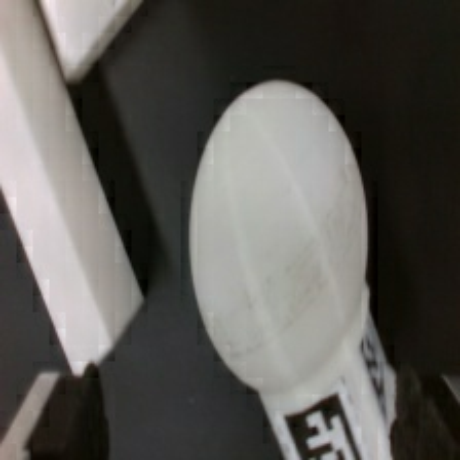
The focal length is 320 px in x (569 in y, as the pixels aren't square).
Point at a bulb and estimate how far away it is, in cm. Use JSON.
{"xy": [278, 226], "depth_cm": 8.6}
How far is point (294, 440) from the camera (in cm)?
11.2
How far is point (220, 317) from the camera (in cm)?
9.5
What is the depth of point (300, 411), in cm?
10.7
